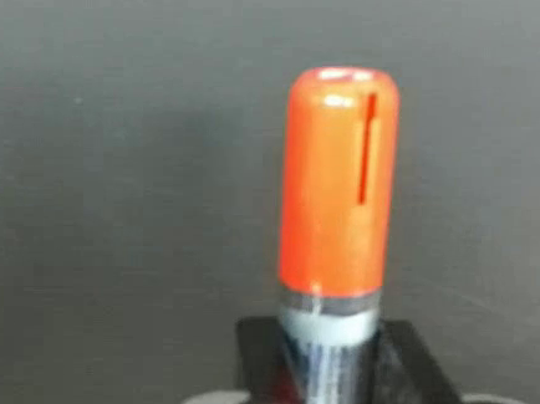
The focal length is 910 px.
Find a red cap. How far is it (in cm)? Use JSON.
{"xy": [342, 116], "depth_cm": 14.7}
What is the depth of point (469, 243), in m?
0.219
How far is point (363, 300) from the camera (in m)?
0.158
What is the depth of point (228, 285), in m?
0.224
